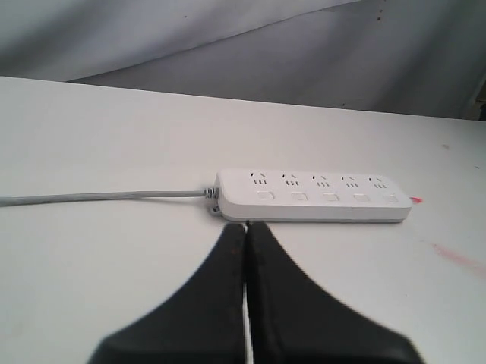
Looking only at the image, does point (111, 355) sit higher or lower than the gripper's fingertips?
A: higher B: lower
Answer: B
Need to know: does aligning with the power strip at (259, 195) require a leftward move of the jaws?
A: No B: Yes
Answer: A
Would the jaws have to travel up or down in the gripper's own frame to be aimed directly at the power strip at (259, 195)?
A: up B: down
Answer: B
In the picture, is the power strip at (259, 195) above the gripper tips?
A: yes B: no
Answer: A
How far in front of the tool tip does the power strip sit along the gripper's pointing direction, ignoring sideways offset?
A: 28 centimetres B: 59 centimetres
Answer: A
